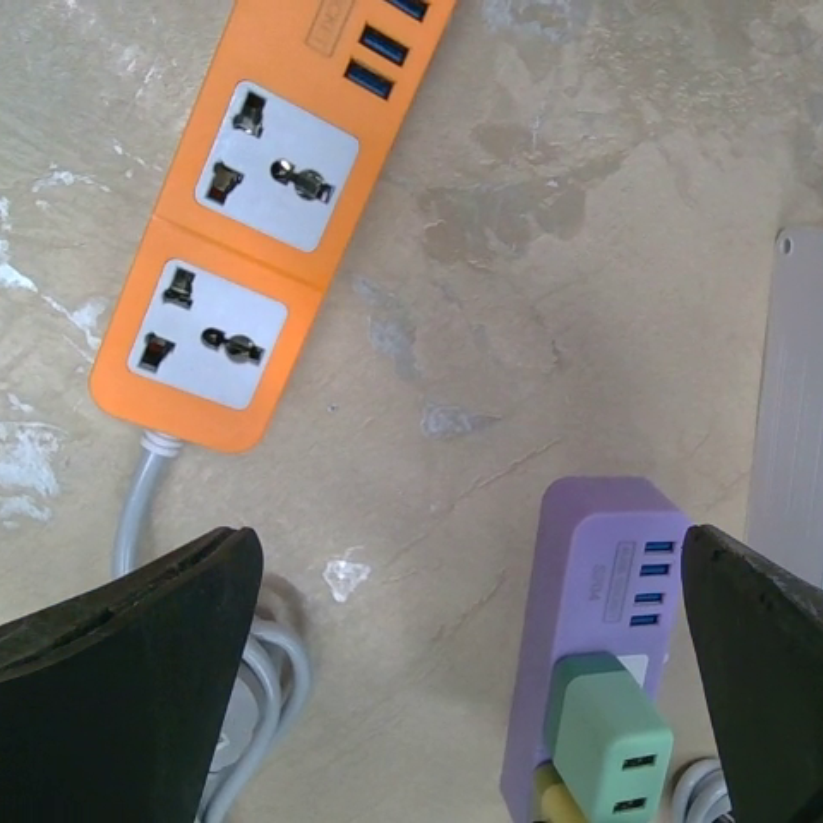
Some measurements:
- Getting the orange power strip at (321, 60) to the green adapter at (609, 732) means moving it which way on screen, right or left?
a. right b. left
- a
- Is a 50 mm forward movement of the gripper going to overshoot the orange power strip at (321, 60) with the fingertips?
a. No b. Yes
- a
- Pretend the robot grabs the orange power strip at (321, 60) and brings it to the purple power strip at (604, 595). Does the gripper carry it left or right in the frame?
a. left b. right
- b
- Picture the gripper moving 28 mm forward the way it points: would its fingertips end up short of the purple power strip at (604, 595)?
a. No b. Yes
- b
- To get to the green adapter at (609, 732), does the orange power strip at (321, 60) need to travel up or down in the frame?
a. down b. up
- a
